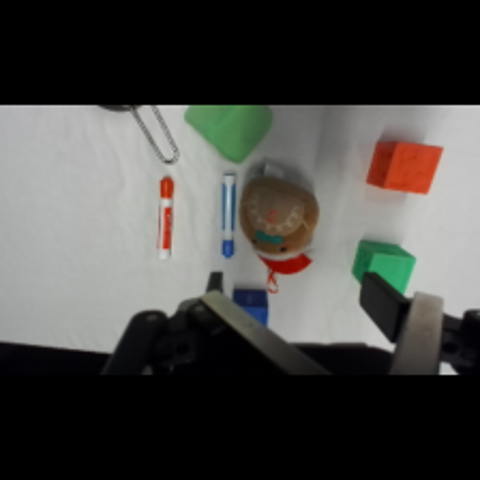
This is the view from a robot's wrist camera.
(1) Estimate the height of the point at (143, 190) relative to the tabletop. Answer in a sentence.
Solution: Measured up from the tabletop, the point at (143, 190) is at 0 mm.
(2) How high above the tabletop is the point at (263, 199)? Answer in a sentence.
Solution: Measured up from the tabletop, the point at (263, 199) is at 71 mm.
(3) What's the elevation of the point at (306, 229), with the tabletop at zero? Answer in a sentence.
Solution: Relative to the tabletop, the height of the point at (306, 229) is 66 mm.
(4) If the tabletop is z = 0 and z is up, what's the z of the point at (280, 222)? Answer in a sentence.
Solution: Relative to the tabletop, the height of the point at (280, 222) is 77 mm.
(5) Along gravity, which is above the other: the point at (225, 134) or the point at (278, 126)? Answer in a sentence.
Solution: Of the point at (225, 134) and the point at (278, 126), the point at (225, 134) is higher.
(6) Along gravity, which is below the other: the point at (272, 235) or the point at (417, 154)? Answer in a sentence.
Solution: The one that's lower is the point at (417, 154).
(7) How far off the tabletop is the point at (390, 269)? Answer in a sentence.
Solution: Relative to the tabletop, the height of the point at (390, 269) is 56 mm.
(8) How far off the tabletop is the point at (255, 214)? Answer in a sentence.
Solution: Measured up from the tabletop, the point at (255, 214) is at 71 mm.
